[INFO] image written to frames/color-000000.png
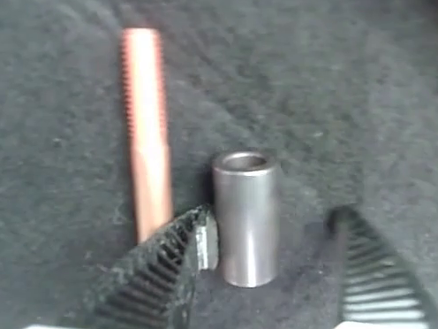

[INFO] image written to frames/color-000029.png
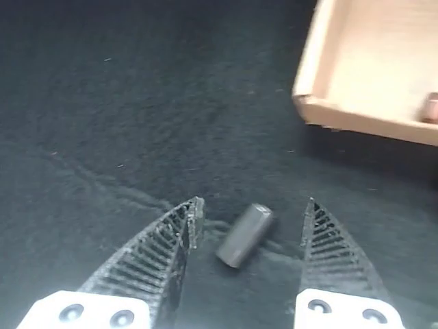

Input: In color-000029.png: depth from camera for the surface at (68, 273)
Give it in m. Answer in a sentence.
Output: Its depth is about 0.227 m.
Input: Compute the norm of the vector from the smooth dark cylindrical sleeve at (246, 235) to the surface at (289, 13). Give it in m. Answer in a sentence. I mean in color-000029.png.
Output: My estimate is 0.140 m.
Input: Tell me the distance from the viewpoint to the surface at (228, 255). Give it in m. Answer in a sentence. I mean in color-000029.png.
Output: The camera is 0.184 m from the surface at (228, 255).
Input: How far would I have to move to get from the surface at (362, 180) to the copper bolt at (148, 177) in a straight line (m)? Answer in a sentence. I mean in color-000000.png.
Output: That's roughly 0.067 m.
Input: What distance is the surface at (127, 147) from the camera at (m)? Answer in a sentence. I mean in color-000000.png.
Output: It's roughly 0.125 m from the lens.
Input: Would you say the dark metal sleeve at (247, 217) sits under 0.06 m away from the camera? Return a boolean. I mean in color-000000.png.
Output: False
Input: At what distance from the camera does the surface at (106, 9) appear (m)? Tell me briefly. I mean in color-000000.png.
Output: 0.112 m from the camera.
